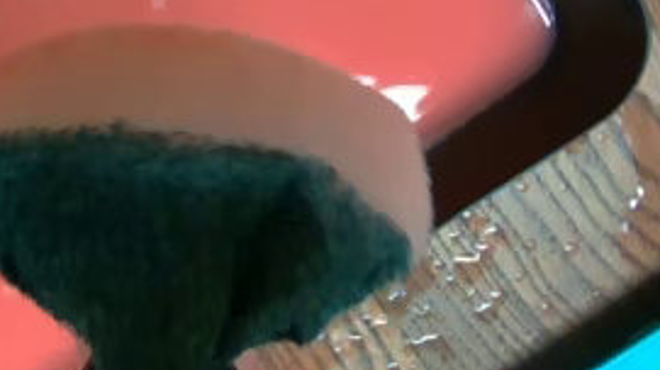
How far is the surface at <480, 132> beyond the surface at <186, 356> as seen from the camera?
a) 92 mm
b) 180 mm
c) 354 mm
b

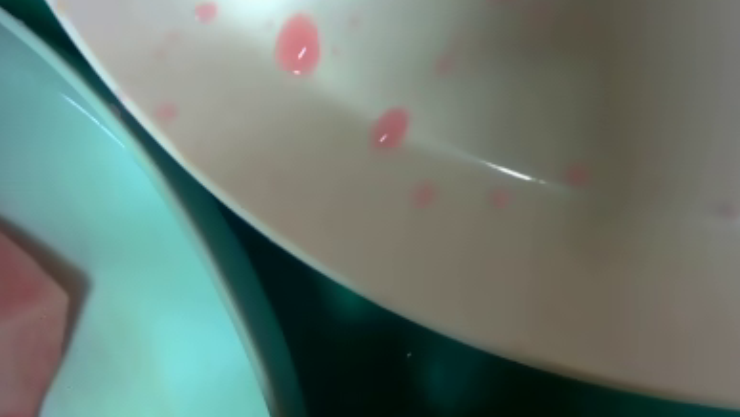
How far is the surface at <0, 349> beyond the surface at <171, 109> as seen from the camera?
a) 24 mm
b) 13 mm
a

